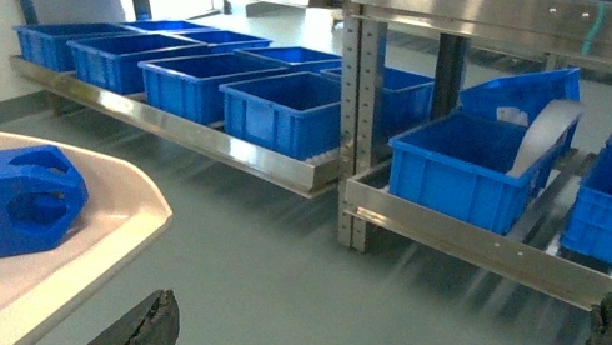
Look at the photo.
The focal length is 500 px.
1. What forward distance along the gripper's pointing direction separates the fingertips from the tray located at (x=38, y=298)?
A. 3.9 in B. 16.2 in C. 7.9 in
A
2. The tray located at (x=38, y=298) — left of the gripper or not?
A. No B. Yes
B
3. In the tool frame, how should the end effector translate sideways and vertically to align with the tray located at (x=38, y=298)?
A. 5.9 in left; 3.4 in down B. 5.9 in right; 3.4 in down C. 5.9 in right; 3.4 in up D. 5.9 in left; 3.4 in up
A
